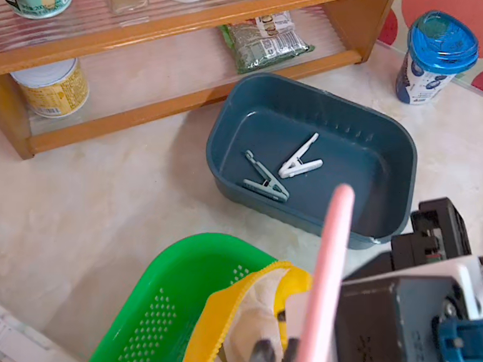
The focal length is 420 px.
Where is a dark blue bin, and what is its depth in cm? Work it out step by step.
Location: (275, 110)
Endpoints: (290, 223), (340, 97)
Span in pixels = √((340 - 290)² + (223 - 97)²) = 136 px
True span ≈ 17.2 cm
Distance = focal length · true span / span in pixels = 420 · 17.2 / 136 = 53.1 cm
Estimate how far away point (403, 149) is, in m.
0.54
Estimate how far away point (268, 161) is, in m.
0.55
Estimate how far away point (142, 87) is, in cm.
58.6
